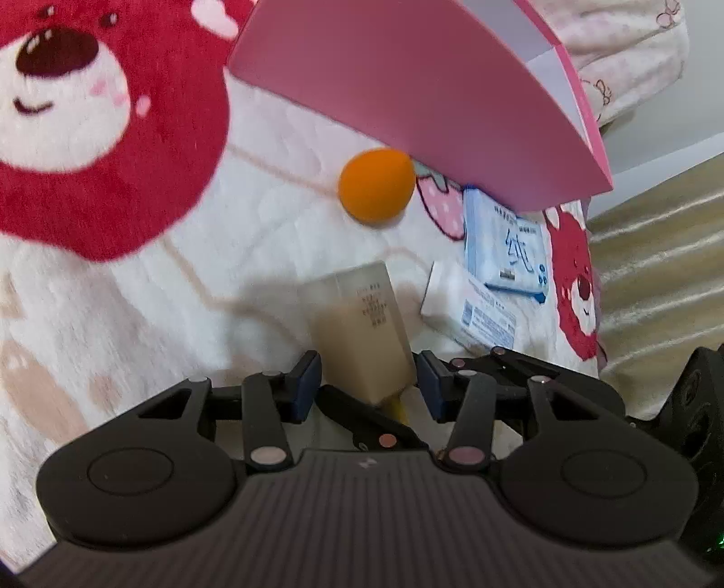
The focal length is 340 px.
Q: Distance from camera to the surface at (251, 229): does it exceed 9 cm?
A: Yes.
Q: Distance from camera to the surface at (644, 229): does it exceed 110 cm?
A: No.
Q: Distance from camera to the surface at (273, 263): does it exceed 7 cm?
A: Yes.
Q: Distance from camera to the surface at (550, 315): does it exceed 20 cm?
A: Yes.
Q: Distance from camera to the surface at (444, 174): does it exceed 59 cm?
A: No.
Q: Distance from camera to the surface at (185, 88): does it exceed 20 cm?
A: No.
